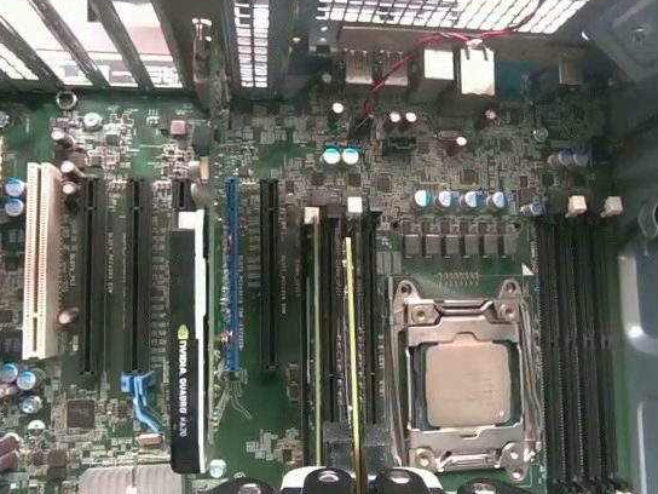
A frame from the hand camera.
From where the picture was taken, the black expansion card at pixel (188, 340) is about 15.8cm away.
Measured from the camera, the CPU socket at pixel (462, 382) is 23.3cm away.
Checking the spot at pixel (536, 63) against the spot at pixel (175, 477), the one with less depth is the spot at pixel (175, 477).
The estimated depth of the spot at pixel (472, 294) from the camera is 24.5cm.
The CPU socket at pixel (462, 382) and the spot at pixel (472, 294) sit about 4.4cm from each other.
